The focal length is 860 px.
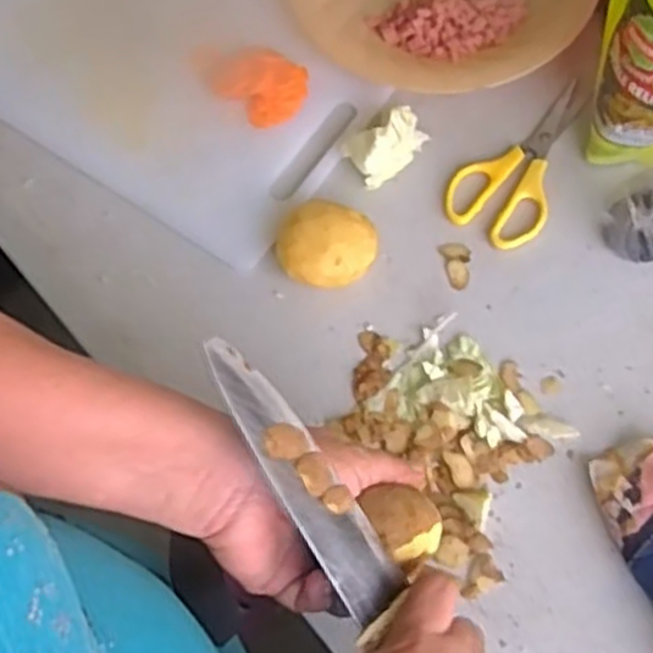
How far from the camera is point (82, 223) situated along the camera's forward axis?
23.56 inches

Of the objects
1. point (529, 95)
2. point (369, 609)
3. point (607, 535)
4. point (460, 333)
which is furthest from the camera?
point (529, 95)

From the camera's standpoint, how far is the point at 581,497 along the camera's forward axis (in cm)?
50.5

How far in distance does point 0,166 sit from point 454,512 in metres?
0.392

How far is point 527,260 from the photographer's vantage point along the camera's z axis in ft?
1.845

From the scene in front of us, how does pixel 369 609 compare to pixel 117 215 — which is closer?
pixel 369 609

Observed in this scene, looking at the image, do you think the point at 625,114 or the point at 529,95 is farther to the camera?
the point at 529,95

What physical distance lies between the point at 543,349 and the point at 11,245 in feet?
1.199

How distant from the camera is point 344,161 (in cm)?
58.8

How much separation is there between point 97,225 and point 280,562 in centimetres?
29.2

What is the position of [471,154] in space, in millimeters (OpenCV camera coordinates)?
(102, -121, 593)

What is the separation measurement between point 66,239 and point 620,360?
0.375m

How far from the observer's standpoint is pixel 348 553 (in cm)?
38.3

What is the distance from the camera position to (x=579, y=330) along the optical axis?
0.543m

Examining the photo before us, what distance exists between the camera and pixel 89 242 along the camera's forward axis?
0.592m

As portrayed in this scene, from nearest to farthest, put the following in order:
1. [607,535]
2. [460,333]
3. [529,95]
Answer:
1. [607,535]
2. [460,333]
3. [529,95]

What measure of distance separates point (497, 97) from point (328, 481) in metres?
0.344

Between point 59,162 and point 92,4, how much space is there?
13.2 centimetres

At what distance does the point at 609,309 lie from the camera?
54.4 cm

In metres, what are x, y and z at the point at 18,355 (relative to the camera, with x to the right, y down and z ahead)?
(-0.123, 0.011, 0.356)

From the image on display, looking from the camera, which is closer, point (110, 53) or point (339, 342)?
point (339, 342)

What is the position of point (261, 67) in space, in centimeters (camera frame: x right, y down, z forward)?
(-4.5, -18.3, 60.3)

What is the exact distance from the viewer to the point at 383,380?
1.771 ft
